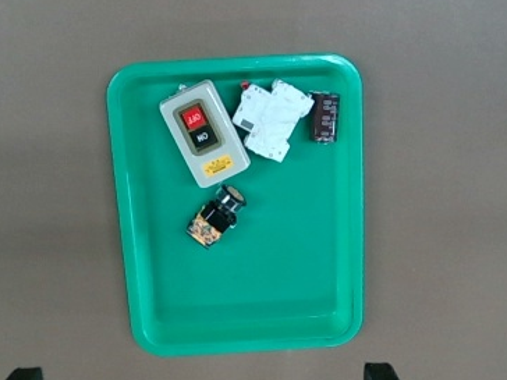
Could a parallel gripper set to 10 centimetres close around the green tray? No
